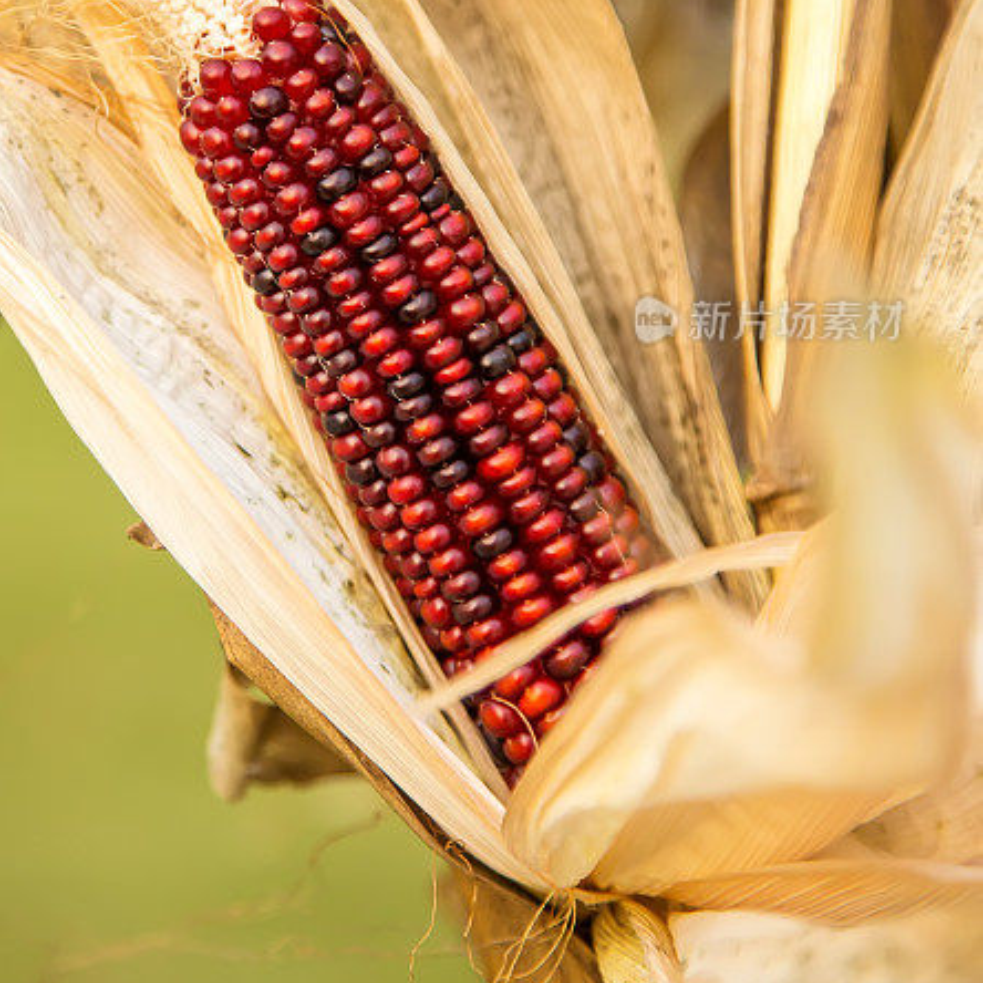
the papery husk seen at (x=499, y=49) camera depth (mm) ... 295
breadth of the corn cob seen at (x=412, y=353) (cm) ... 3.6
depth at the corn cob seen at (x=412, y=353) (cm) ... 27.1
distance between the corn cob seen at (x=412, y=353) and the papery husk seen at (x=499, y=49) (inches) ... 2.3
